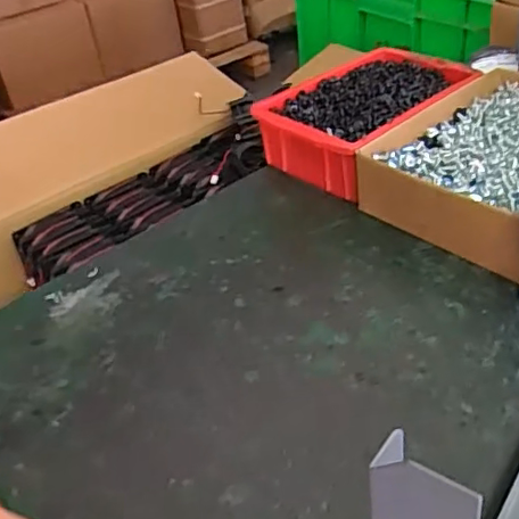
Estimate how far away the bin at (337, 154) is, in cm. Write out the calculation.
Edges: (251, 112), (476, 72)
True size ≈ 21.9 cm
Size in pixels = sqrt((476 - 251)^2 + (112 - 72)^2) = 229 px
Focal length ≈ 660 px
Distance = focal length * true size / size in pixels = 660 * 21.9 / 229 = 63.1 cm
